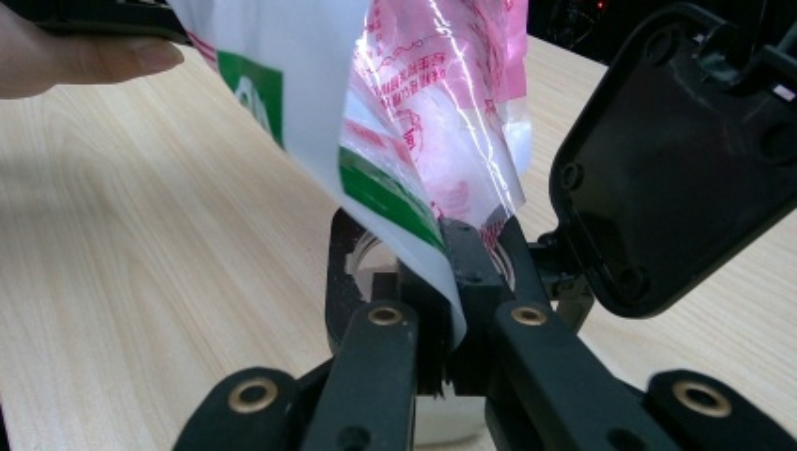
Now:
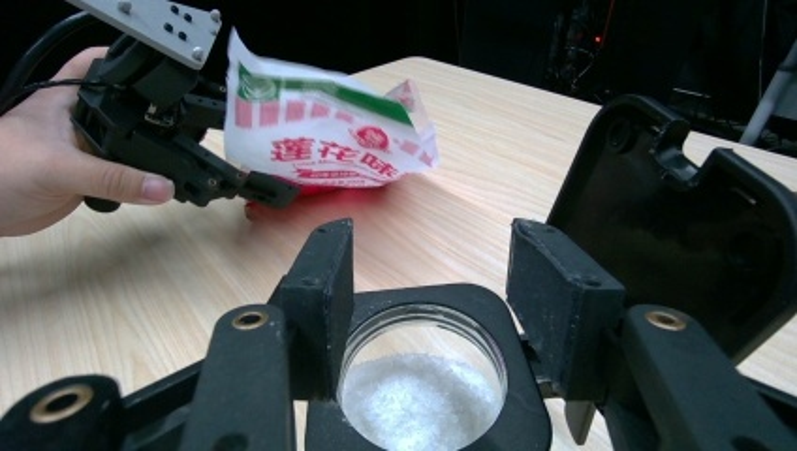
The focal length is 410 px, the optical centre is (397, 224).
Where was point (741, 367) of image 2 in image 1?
[705, 307]
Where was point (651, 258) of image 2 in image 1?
[674, 161]
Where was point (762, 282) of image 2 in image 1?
[787, 169]
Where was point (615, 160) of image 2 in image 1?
[649, 72]
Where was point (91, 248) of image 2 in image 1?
[77, 148]
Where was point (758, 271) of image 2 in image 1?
[785, 159]
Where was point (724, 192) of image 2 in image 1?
[764, 89]
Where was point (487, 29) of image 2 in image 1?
out of view
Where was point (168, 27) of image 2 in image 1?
out of view
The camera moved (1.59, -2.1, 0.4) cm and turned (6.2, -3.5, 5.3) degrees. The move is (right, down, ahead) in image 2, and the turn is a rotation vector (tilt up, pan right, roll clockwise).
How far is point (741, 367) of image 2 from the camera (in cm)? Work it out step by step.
In image 1: (705, 307)
Lens distortion: small
Without the rotation = (705, 307) rotated by (-6.2, 3.5, -5.3) degrees = (764, 327)
Shift in y = 327 - 367 = -40 px
Pixels from centre = 327 - 224 = 103 px
Depth = (focal length × move down - pixels from centre × move ahead) / shift = (410 × (-2.1) - 103 × 0.4) / (-40) = (-861 - 41.2) / (-40) = -902.2 / (-40) = 22.6 cm
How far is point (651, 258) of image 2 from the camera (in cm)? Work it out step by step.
In image 1: (674, 161)
Lens distortion: small
Without the rotation = (674, 161) rotated by (-6.2, 3.5, -5.3) degrees = (702, 177)
Shift in y = 177 - 258 = -81 px
Pixels from centre = 177 - 224 = -47 px
Depth = (focal length × move down - pixels from centre × move ahead) / shift = (410 × (-2.1) - (-47) × 0.4) / (-81) = (-861 - (-18.8)) / (-81) = -842.2 / (-81) = 10.4 cm
